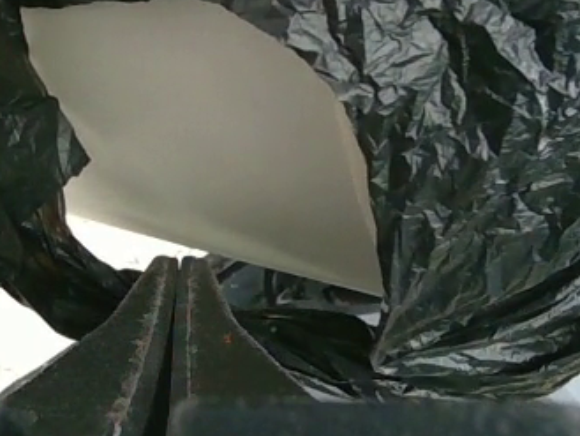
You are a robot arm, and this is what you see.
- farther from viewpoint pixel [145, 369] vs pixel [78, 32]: pixel [78, 32]
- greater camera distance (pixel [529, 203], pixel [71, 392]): pixel [529, 203]
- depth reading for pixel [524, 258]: 127 mm
